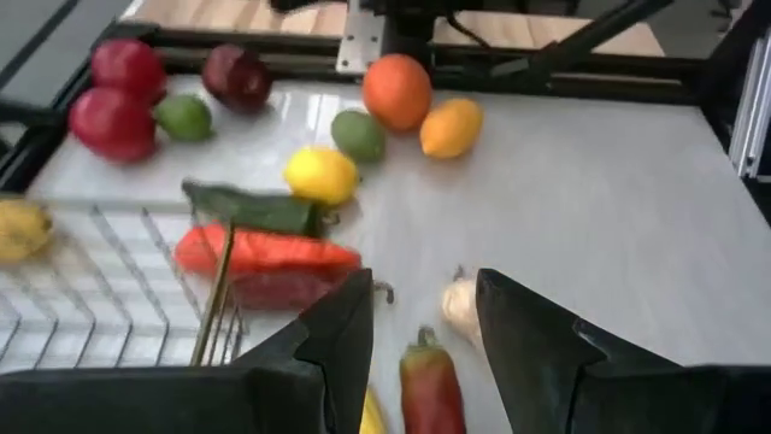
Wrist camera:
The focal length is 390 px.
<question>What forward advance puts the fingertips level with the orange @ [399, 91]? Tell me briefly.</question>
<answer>Along the tool axis, the orange @ [399, 91] sits beyond the tool tip by 31.7 cm.</answer>
